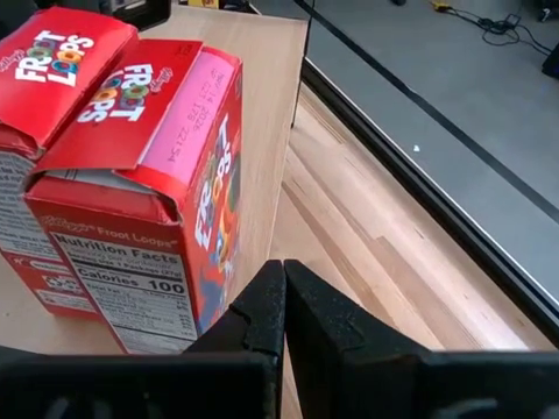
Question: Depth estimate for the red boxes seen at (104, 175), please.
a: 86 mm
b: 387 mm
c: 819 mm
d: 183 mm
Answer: a

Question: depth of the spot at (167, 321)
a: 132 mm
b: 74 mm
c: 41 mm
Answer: a

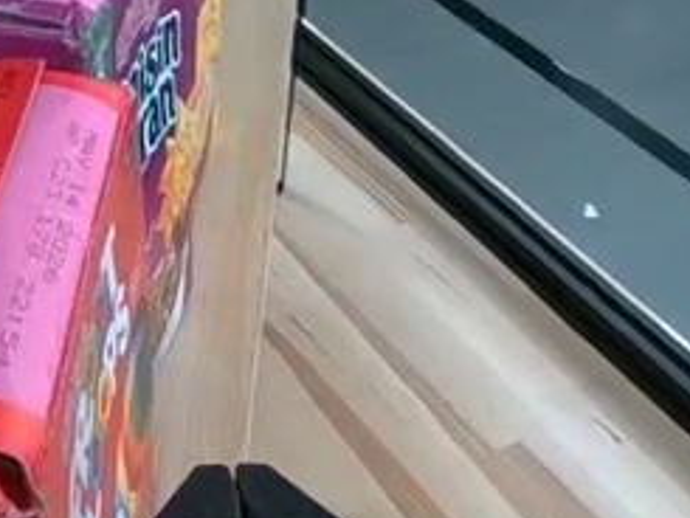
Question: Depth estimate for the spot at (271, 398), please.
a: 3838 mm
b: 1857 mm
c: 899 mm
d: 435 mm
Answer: d

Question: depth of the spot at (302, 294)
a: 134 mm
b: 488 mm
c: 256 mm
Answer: b

